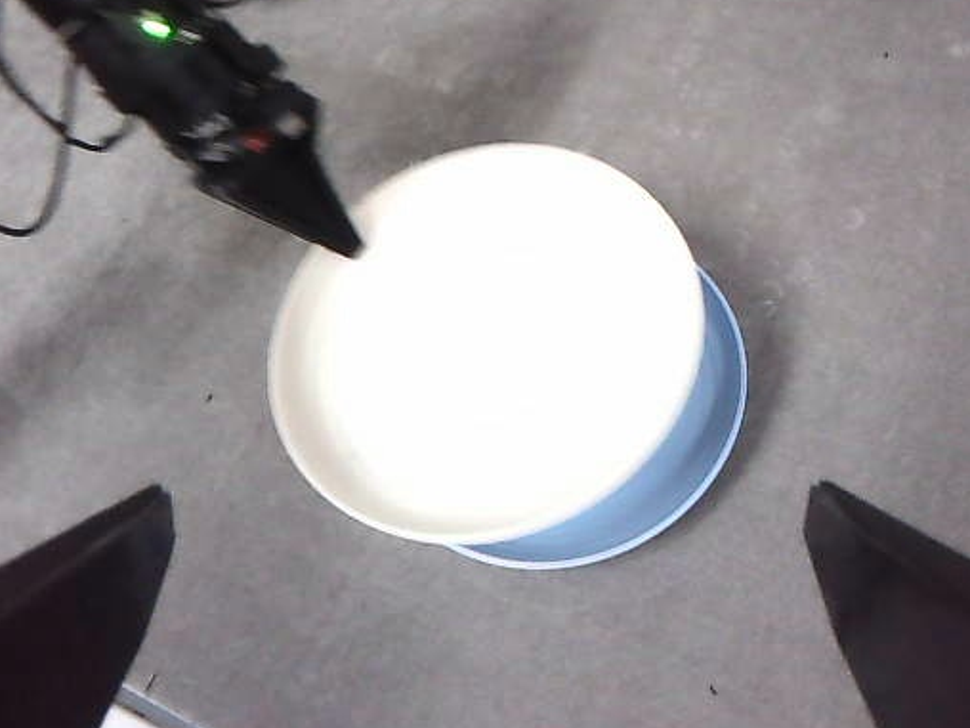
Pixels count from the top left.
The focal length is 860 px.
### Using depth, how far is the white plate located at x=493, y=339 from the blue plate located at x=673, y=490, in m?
Around 0.111 m, point to point.

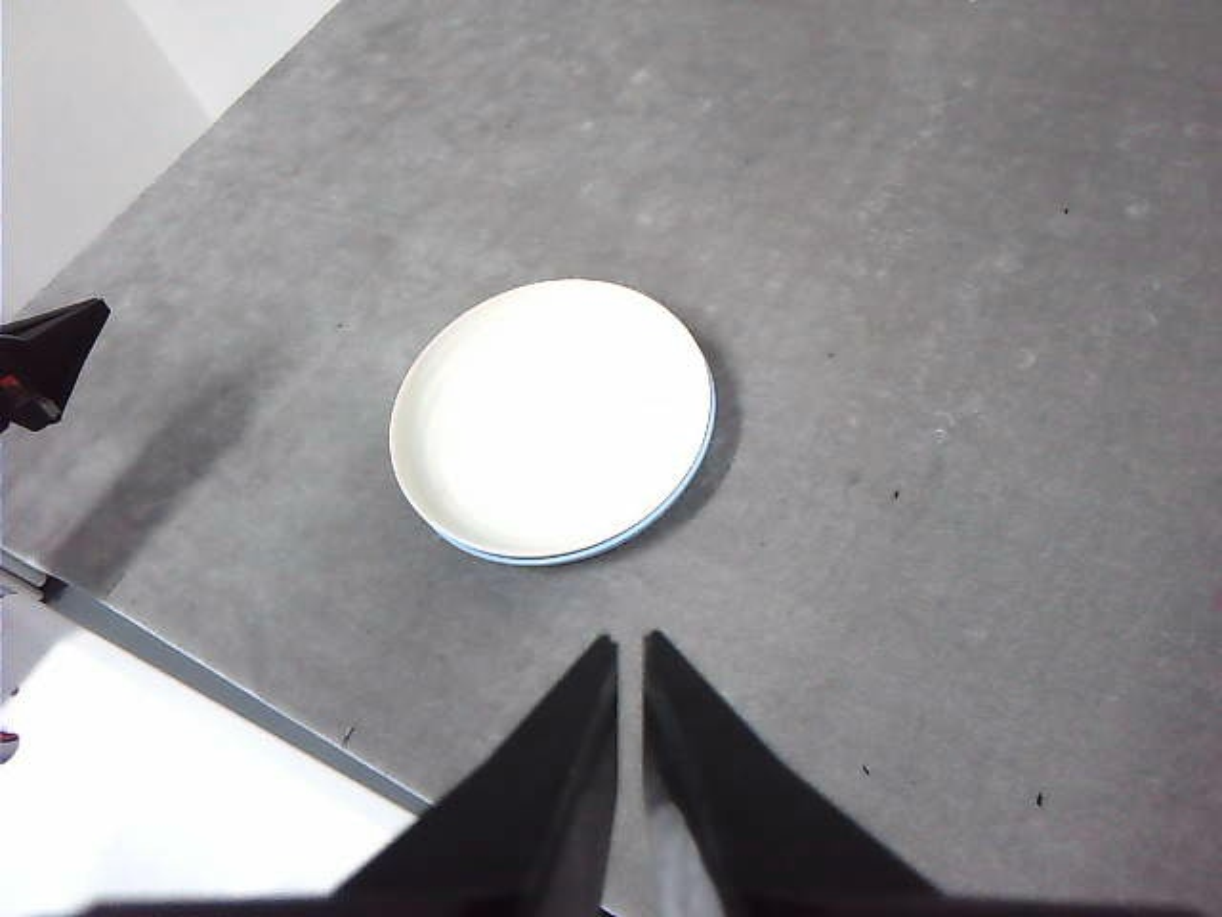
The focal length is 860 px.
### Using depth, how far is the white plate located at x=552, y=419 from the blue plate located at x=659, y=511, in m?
Around 0.108 m, point to point.

